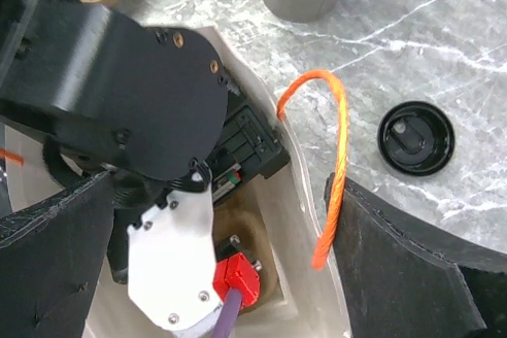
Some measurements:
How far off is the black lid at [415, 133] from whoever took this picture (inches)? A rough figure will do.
19 in
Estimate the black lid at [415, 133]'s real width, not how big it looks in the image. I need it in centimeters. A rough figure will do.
9 cm
